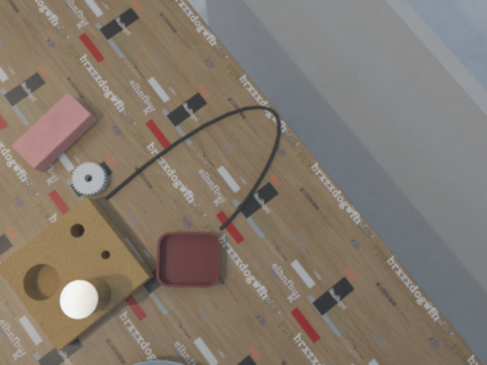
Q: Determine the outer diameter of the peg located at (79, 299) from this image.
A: About 4.2 centimetres.
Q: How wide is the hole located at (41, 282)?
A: About 4.6 centimetres.
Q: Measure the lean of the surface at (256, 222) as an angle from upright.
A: About 90 degrees.
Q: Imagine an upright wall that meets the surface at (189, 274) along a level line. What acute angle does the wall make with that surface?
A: About 90 degrees.
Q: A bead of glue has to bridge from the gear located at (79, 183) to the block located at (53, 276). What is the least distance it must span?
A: About 0.5 centimetres.
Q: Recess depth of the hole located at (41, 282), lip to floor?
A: About 2.2 centimetres.
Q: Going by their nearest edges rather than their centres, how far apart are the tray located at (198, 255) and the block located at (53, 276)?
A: About 0.6 centimetres.
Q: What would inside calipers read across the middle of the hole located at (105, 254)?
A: About 1.2 centimetres.
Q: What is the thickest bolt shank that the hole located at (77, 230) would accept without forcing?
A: About 1.8 centimetres.
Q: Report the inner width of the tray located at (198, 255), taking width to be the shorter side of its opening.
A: About 6.4 centimetres.
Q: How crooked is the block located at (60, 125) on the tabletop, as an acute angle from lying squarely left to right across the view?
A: About 46 degrees.
